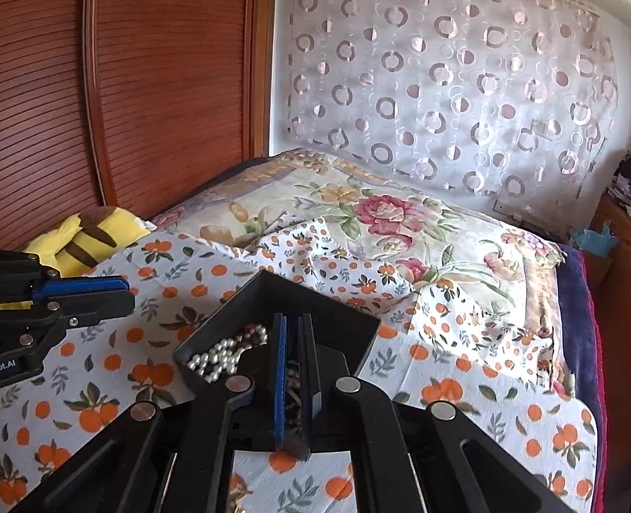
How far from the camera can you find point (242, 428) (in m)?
0.068

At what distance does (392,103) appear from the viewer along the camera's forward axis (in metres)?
1.759

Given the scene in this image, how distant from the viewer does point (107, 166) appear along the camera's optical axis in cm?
71.6

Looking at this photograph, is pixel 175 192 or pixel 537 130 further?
pixel 537 130

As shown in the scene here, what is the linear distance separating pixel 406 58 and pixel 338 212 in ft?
4.177

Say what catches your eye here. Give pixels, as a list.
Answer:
- wooden wardrobe [46, 64]

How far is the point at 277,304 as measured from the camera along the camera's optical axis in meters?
0.299

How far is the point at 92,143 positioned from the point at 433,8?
6.270 ft

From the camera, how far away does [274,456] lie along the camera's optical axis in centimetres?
20.3

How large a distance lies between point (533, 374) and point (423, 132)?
163.0cm

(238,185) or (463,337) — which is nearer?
(463,337)

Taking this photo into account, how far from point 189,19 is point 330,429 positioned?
3.781 feet

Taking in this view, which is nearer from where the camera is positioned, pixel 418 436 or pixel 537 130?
pixel 418 436

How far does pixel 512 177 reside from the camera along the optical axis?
5.281 ft

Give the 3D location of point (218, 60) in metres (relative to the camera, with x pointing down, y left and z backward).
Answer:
(-0.744, 0.355, -0.941)

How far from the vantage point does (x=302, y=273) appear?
0.759 metres

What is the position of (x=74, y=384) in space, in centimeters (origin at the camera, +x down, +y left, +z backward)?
(13.1, 23.4, -21.2)

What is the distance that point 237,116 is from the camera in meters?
1.177
